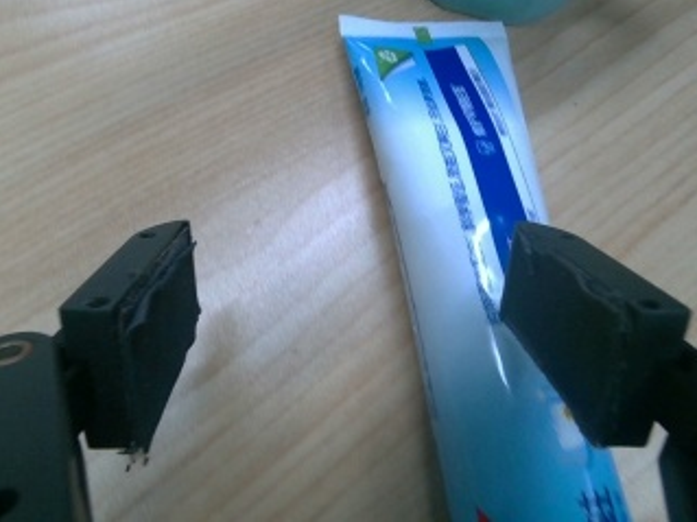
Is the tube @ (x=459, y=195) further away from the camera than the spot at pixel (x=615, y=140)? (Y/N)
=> N
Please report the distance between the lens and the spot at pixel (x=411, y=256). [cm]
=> 14.0 cm
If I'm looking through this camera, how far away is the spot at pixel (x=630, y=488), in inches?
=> 5.2 in
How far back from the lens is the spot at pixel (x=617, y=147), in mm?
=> 168 mm
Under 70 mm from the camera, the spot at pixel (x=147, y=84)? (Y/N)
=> N
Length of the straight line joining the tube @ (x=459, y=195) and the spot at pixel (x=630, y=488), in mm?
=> 93 mm
